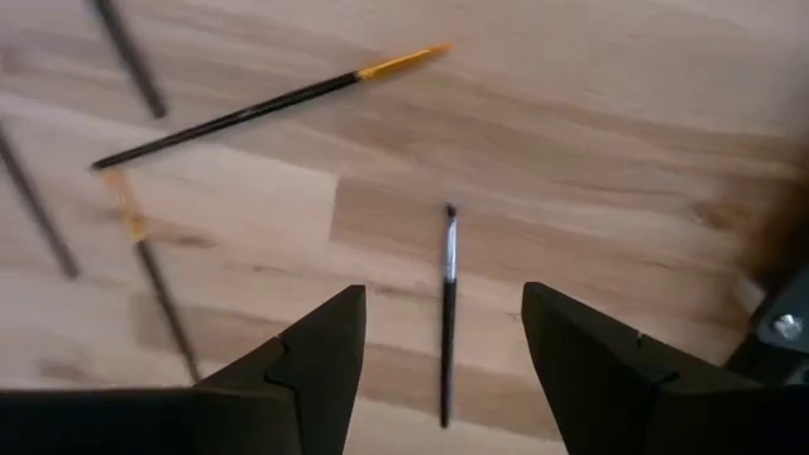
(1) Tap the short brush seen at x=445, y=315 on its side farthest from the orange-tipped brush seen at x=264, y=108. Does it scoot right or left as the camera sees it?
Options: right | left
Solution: left
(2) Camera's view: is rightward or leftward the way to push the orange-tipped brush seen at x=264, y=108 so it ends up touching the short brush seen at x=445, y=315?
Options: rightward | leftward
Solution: rightward
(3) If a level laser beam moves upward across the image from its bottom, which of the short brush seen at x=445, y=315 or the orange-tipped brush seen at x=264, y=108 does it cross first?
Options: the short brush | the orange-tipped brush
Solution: the short brush
